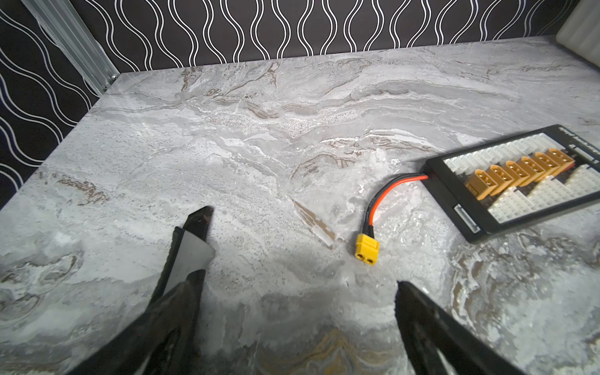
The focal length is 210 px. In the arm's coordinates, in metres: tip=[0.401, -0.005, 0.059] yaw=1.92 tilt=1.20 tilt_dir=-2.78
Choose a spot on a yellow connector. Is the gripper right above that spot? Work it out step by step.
Yellow connector: at (367, 245)
Where the gripper would land: (299, 318)
Gap right in the picture ≈ 0.048 m
Gap up in the picture ≈ 0.039 m
Picture right, in the arm's axes = (cos(yaw), sin(yaw)) = (cos(1.92), sin(1.92)) = (-0.342, 0.940)
Picture up, in the arm's axes = (-sin(yaw), cos(yaw)) = (-0.940, -0.342)
Move = gap right × picture right + gap up × picture up = 0.048 × (-0.342, 0.940) + 0.039 × (-0.940, -0.342) = (-0.053, 0.032) m
New position = tip + move = (0.401, -0.005) + (-0.053, 0.032) = (0.348, 0.027) m
Distance to move = √((-0.053)² + 0.032²) = 0.062 m
Lined up (within 0.02 m)? 0.062 ≥ 0.02, so no
